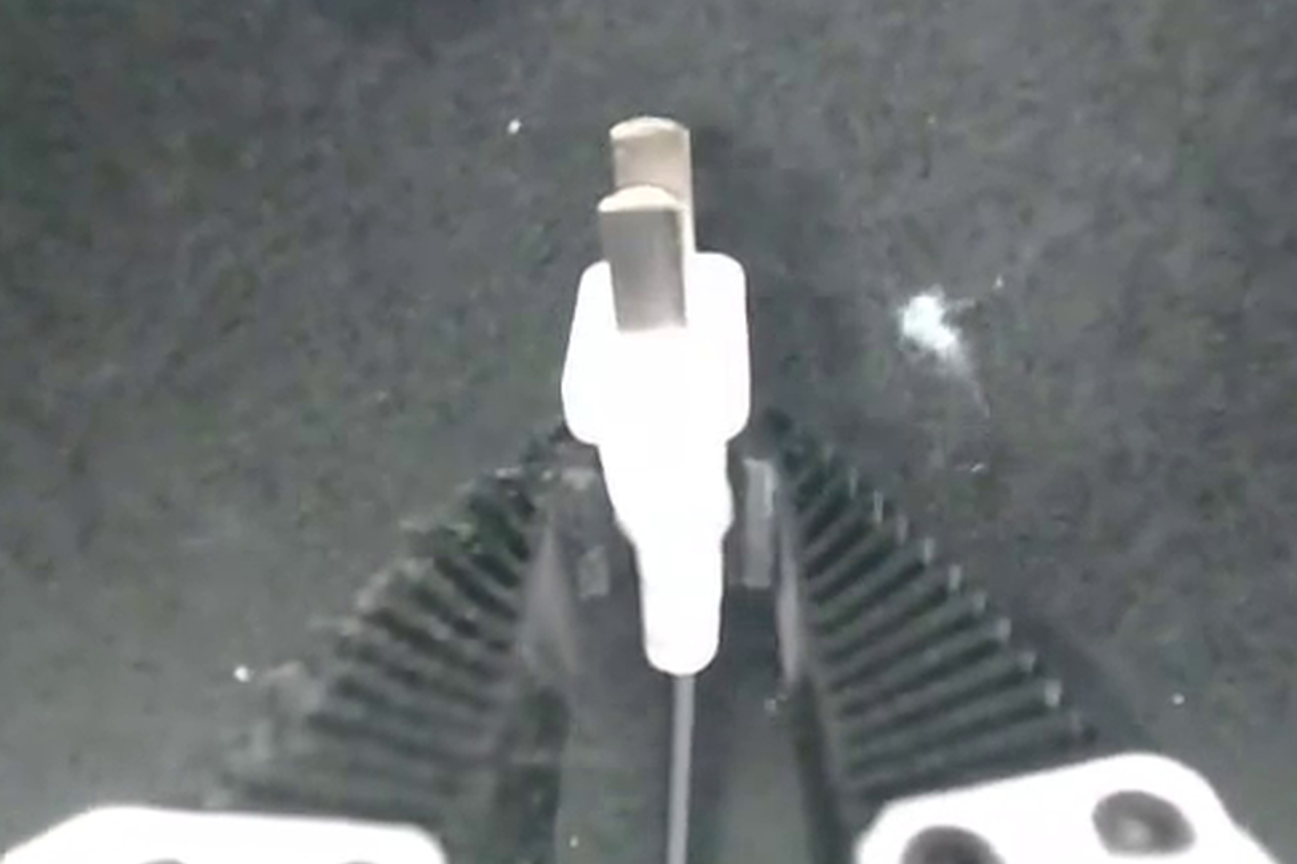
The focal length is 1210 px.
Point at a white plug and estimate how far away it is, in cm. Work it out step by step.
Location: (659, 343)
Edge pixels: (562, 397), (747, 397)
Apparent span = 747 - 562 = 185 px
Actual span ≈ 1.7 cm
Distance = focal length · actual span / apparent span = 1210 · 1.7 / 185 = 11.1 cm
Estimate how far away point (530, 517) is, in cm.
10.8
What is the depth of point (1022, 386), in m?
0.12
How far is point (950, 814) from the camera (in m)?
0.07
